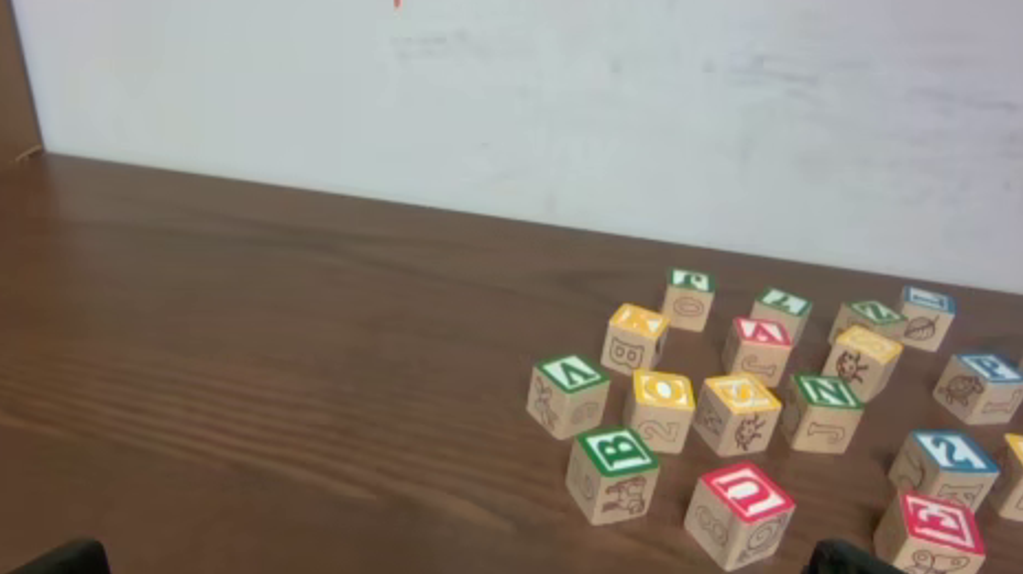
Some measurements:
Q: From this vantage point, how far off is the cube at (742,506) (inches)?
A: around 11.8 in
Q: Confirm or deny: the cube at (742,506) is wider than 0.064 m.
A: no
